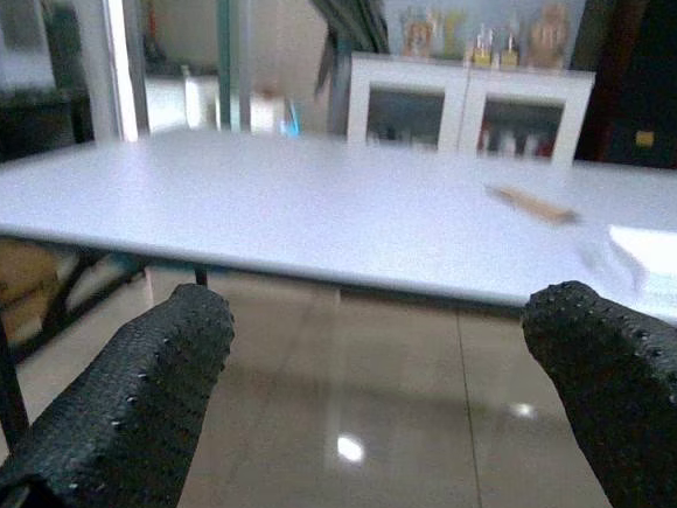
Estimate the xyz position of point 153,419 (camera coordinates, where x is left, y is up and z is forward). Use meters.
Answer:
(0.027, -0.024, 0.069)

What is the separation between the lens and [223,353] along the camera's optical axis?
10.2 cm

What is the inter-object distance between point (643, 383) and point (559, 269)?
447 millimetres

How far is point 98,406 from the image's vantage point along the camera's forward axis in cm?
6.2

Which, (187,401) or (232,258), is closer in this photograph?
(187,401)

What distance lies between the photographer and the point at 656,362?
6.8cm

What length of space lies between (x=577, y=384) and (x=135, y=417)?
0.247 ft

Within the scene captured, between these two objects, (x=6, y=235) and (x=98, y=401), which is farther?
(x=6, y=235)

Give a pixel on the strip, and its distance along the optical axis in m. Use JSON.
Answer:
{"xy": [536, 207], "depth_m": 0.664}

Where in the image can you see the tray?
[674, 256]

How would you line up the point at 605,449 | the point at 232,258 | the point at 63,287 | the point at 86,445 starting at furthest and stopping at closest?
the point at 63,287 → the point at 232,258 → the point at 605,449 → the point at 86,445

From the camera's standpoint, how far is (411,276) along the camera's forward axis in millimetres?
451

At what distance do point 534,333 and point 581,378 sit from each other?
0.061ft

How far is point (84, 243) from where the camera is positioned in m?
0.495

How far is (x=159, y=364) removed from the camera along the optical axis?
0.071 meters

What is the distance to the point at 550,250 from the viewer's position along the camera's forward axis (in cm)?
52.7

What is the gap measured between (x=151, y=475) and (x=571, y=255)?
1.731 feet

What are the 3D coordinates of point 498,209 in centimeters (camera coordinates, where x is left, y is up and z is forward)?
(-22.3, 6.2, 65.6)

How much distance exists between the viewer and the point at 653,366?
0.068 metres
